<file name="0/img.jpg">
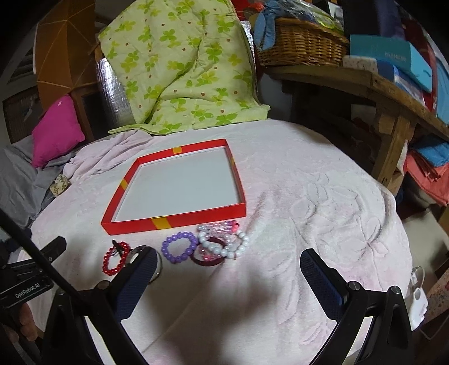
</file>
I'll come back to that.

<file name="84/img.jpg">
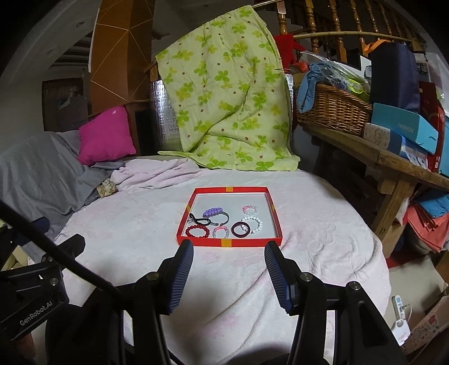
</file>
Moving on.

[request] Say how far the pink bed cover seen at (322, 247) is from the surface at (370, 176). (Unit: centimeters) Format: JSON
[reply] {"estimate_cm": 63.5}
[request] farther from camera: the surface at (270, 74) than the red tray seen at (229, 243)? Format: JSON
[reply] {"estimate": true}
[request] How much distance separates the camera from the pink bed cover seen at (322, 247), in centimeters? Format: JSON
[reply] {"estimate_cm": 39.3}
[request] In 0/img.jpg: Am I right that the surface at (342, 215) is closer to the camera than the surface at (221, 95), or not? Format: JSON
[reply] {"estimate": true}
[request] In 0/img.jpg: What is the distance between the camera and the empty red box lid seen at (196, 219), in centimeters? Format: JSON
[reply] {"estimate_cm": 26.5}
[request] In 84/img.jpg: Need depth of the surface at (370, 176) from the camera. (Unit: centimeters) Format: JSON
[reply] {"estimate_cm": 68.3}
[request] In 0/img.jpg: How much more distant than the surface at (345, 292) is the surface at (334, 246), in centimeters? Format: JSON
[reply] {"estimate_cm": 15.6}
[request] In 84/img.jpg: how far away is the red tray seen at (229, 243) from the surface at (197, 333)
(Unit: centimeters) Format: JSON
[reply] {"estimate_cm": 22.6}
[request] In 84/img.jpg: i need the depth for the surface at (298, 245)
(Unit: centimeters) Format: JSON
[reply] {"estimate_cm": 41.2}
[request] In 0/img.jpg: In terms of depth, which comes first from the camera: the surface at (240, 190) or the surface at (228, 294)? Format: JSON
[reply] {"estimate": "surface at (228, 294)"}
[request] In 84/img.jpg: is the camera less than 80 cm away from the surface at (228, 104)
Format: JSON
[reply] {"estimate": false}
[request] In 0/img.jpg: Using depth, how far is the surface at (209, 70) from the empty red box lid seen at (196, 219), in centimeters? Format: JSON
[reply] {"estimate_cm": 88.7}
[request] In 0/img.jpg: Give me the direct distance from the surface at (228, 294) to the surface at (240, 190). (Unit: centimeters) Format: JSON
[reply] {"estimate_cm": 18.7}
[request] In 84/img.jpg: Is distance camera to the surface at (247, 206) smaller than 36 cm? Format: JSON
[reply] {"estimate": false}
